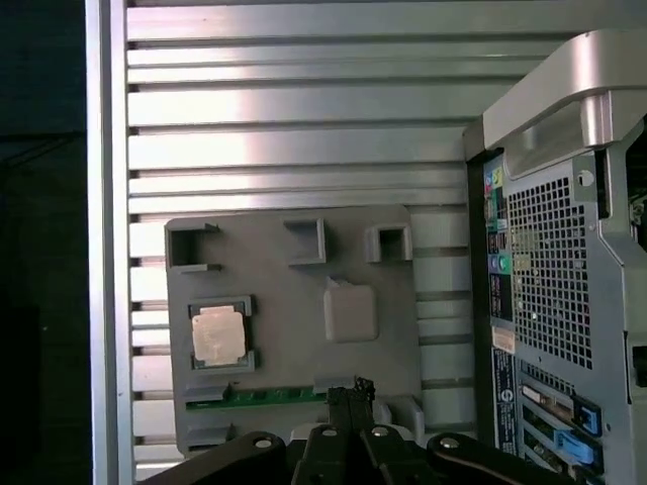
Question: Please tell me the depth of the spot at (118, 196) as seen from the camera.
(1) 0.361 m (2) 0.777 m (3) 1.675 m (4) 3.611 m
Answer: (1) 0.361 m

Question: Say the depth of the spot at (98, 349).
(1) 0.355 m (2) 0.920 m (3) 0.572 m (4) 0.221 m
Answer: (1) 0.355 m

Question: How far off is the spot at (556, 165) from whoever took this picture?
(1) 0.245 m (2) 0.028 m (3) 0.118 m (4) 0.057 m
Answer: (1) 0.245 m

